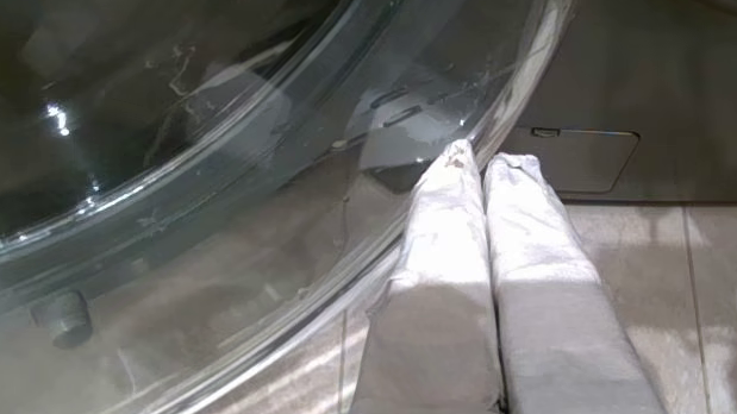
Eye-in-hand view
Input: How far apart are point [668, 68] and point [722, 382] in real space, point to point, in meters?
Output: 0.31 m
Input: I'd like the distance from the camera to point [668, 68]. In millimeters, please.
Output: 566 mm
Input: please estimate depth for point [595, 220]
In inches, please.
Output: 30 in
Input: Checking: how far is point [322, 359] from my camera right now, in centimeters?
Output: 72 cm
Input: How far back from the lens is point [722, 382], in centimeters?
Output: 70 cm
